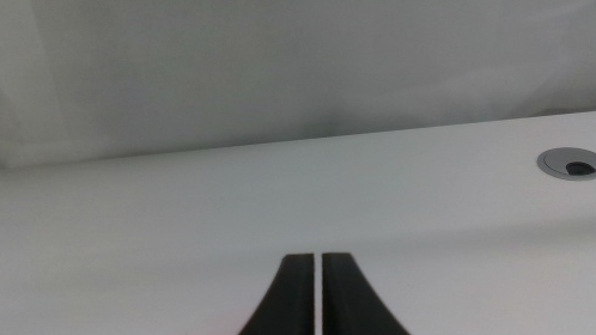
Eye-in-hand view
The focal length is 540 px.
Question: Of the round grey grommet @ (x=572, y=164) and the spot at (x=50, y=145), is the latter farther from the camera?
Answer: yes

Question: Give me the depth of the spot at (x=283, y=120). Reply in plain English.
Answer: I'd say 0.598 meters.

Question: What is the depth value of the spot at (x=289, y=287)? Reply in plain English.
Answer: 0.098 meters, roughly.

